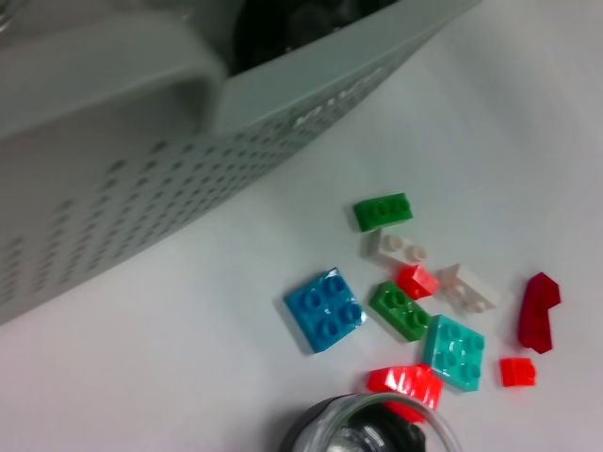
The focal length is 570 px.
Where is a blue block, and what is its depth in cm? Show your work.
Pixel: (327, 313)
Edges: (309, 283), (342, 336)
Span in the image = √((342 − 309)² + (336 − 283)²) = 62 px
Real span ≈ 3.0 cm
Distance from the camera = focal length × real span / span in the image = 570 × 3.0 / 62 = 27.6 cm
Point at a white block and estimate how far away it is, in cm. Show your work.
Pixel: (464, 287)
Edges: (442, 270), (490, 308)
Span in the image = √((490 − 442)² + (308 − 270)²) = 61 px
Real span ≈ 3.3 cm
Distance from the camera = focal length × real span / span in the image = 570 × 3.3 / 61 = 30.8 cm
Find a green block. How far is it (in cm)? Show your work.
Pixel: (390, 301)
Edges: (377, 290), (424, 333)
Span in the image = √((424 − 377)² + (333 − 290)²) = 64 px
Real span ≈ 3.3 cm
Distance from the camera = focal length × real span / span in the image = 570 × 3.3 / 64 = 29.4 cm
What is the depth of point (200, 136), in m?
0.130
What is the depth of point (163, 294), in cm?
25.2
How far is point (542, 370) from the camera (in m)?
0.339
